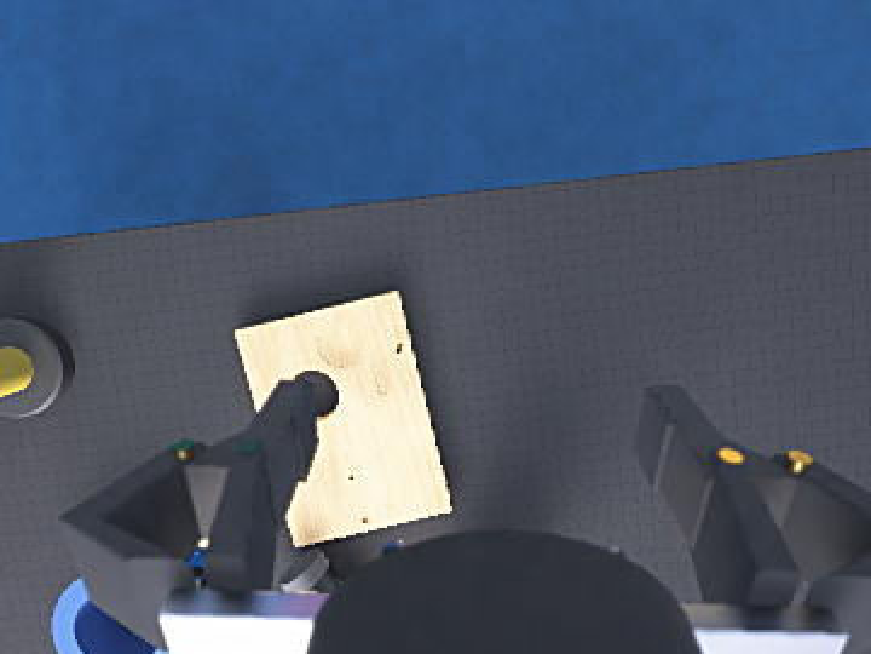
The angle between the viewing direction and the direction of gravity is 7°.
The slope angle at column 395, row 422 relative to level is 0°.
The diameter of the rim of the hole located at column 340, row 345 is 1.6 inches.
